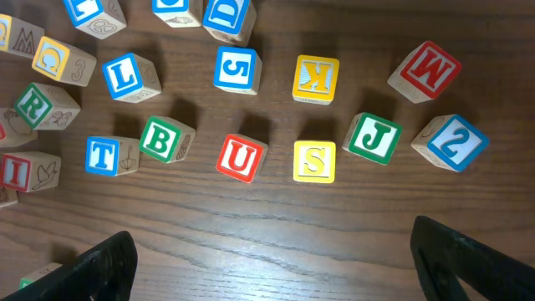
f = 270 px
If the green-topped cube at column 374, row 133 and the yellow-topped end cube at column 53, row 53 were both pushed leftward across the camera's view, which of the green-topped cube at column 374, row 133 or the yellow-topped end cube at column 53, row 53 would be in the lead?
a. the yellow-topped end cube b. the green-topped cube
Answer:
a
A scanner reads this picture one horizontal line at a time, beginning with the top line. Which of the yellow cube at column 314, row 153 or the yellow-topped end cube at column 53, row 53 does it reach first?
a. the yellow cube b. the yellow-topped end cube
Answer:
b
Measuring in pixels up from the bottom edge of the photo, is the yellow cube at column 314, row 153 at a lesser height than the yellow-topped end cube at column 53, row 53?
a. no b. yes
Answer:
b
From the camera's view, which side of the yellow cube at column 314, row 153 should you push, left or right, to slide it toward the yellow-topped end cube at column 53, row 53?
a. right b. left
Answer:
a
